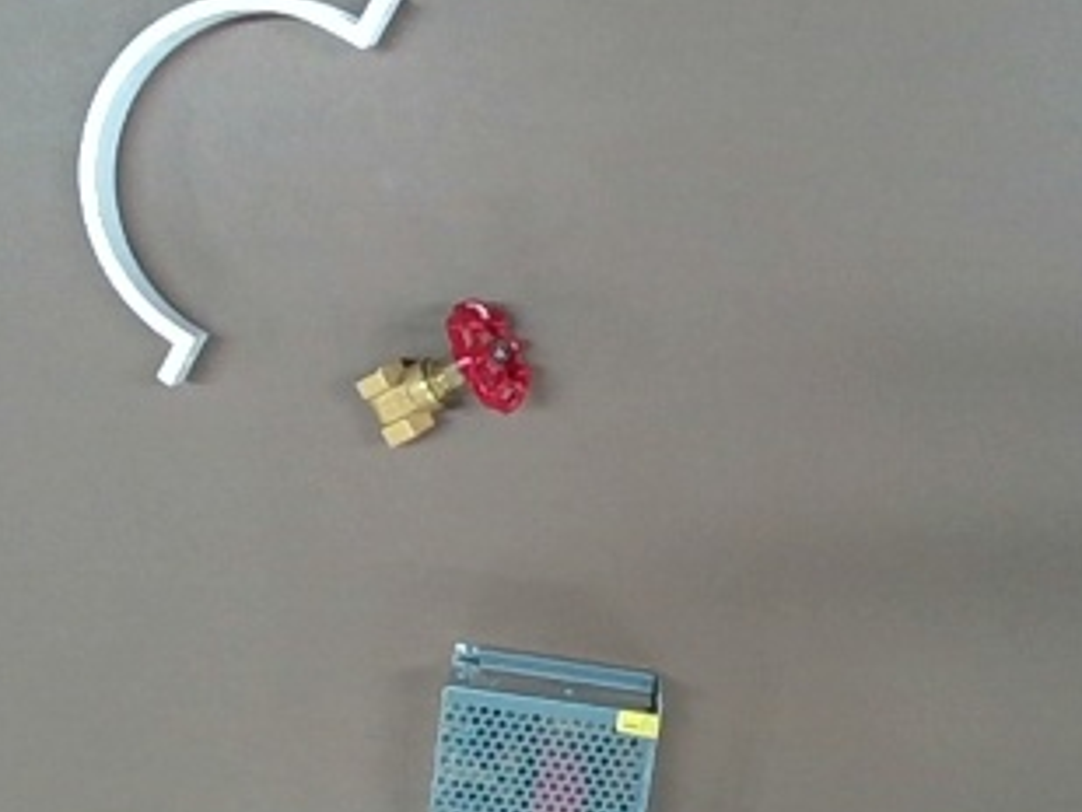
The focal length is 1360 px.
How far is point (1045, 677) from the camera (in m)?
0.64
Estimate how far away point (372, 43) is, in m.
0.60
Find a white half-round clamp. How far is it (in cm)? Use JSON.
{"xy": [117, 96], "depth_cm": 59.2}
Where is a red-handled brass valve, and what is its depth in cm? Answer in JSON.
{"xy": [488, 365], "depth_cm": 57.6}
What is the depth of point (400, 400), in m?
0.60
